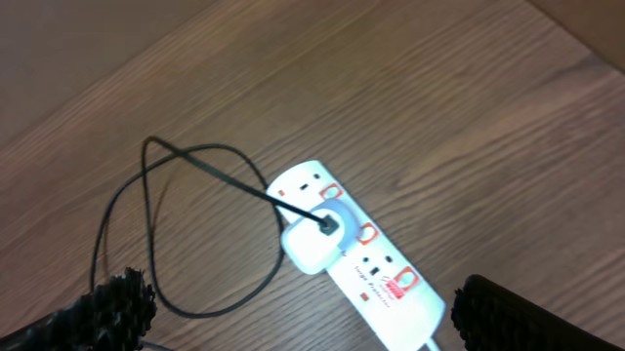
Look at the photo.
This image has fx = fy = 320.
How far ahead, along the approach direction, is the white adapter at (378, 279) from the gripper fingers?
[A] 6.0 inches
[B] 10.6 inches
[A]
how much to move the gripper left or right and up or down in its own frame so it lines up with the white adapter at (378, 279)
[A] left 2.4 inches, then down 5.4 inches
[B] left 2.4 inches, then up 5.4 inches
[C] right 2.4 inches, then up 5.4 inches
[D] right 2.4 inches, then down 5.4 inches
[D]
